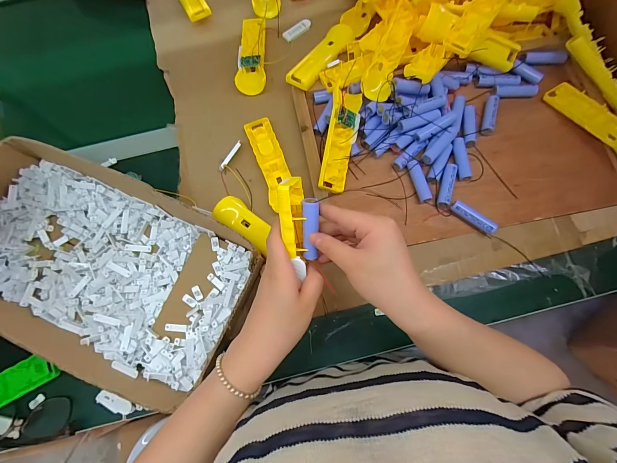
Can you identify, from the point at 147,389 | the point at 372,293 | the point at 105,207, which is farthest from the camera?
the point at 105,207

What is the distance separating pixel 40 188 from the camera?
47.8 centimetres

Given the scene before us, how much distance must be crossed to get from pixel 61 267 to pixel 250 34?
0.500 metres

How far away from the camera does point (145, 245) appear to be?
18.61 inches

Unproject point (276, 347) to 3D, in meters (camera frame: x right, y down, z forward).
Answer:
(-0.032, 0.114, 0.304)

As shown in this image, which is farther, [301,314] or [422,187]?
[422,187]

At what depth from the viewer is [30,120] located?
0.855m

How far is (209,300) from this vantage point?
1.419ft

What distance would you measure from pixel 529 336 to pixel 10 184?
1459 mm

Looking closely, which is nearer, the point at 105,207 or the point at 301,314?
the point at 301,314

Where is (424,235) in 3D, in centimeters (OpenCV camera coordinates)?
(17.0, 0.7, 45.3)

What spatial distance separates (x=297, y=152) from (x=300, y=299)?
0.286m

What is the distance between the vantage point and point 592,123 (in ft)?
1.515

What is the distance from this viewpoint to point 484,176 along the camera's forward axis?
1.547 ft

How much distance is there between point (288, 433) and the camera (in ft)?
0.794

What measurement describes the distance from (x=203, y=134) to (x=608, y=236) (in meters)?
0.646

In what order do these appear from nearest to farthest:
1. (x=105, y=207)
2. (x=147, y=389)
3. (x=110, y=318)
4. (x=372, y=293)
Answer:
1. (x=372, y=293)
2. (x=147, y=389)
3. (x=110, y=318)
4. (x=105, y=207)

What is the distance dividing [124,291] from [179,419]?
217 millimetres

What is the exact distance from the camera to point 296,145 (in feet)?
1.702

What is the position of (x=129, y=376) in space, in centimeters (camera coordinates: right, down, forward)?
(-22.7, 18.4, 39.3)

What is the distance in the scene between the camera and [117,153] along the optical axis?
0.530 metres

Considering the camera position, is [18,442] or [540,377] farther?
[18,442]

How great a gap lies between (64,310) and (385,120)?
54.9cm
